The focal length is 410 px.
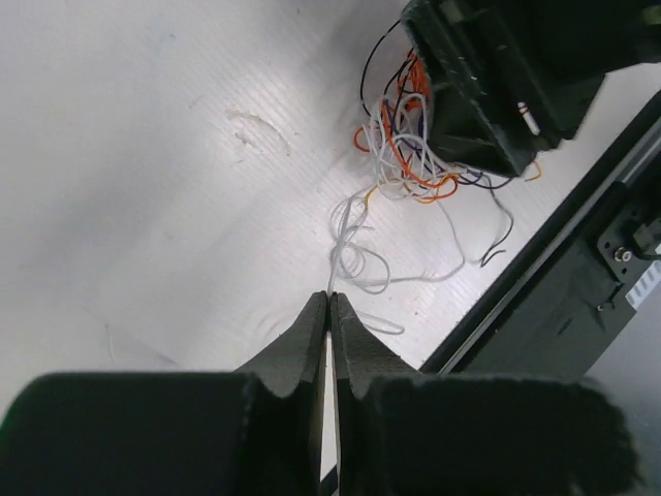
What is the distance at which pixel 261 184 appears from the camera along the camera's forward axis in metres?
0.27

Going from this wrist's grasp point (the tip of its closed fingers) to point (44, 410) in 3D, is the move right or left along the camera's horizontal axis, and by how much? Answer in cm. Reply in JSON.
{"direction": "left", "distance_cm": 2.1}

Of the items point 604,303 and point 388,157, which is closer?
point 388,157

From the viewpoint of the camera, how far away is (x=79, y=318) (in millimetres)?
255

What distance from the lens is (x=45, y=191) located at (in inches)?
9.18

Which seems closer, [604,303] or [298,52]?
[298,52]

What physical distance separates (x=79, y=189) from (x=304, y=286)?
0.16 m

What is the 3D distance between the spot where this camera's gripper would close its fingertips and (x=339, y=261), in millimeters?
154

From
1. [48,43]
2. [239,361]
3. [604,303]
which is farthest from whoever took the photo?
[604,303]

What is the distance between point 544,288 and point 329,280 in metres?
0.21

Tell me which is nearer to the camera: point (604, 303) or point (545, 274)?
point (545, 274)

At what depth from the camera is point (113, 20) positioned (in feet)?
0.73

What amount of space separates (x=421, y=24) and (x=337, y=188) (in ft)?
0.44

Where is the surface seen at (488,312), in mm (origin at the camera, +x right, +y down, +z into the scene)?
(140, 52, 364)

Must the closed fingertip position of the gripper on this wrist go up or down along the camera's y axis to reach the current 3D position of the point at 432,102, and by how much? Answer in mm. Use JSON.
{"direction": "up", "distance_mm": 97}

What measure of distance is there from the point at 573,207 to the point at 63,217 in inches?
15.78

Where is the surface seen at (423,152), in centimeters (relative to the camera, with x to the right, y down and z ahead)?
(5.9, -6.6, 26.3)

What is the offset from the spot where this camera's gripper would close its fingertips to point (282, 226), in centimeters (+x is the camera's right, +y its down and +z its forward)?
(-3.4, -3.6, 13.3)

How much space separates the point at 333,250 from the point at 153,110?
148mm

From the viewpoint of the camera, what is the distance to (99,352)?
26.4 cm

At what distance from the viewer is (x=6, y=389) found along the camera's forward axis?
9.92 inches

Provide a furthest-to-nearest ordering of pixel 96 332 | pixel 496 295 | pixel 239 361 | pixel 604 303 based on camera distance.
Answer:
pixel 604 303
pixel 496 295
pixel 239 361
pixel 96 332

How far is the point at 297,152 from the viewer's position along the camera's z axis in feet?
0.90

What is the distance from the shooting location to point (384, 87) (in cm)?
28.1

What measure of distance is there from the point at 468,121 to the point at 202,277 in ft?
0.63

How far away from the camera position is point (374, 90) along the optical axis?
0.917 feet

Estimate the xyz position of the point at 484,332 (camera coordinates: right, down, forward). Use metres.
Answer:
(0.139, 0.071, 0.370)
